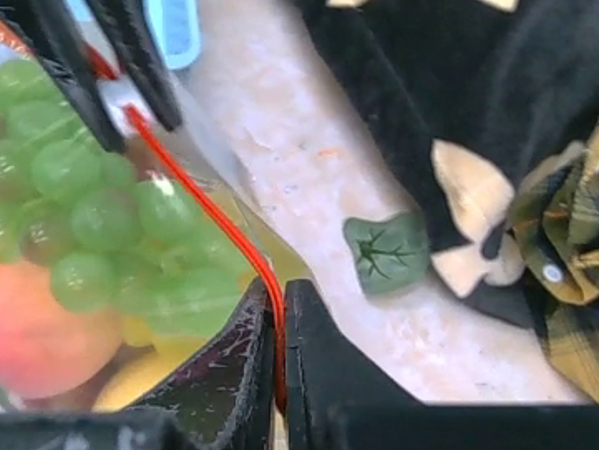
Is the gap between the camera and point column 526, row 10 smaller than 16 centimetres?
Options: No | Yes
No
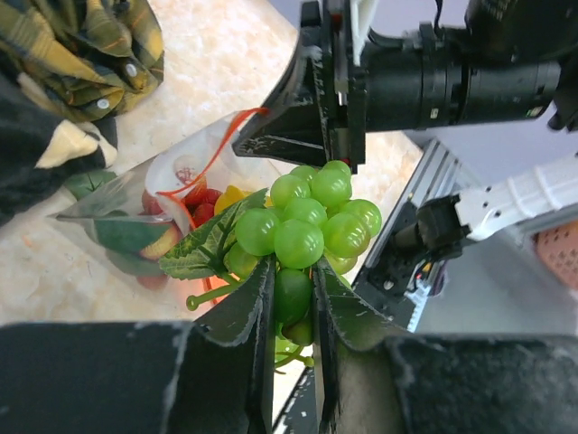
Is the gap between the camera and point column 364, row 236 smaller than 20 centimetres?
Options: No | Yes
Yes
